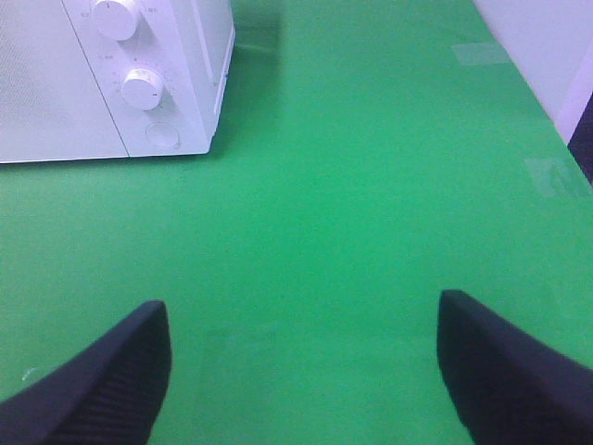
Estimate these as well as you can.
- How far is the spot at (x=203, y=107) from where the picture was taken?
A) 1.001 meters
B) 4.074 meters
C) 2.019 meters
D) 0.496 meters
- D) 0.496 meters
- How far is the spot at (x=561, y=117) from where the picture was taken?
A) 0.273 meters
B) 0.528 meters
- B) 0.528 meters
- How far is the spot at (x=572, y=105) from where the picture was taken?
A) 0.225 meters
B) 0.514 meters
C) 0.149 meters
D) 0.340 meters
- B) 0.514 meters
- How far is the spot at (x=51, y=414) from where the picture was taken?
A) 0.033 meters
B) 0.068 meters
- B) 0.068 meters
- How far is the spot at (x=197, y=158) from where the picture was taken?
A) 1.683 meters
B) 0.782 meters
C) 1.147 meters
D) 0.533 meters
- D) 0.533 meters
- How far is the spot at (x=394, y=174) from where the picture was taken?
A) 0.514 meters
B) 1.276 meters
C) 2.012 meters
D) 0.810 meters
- A) 0.514 meters
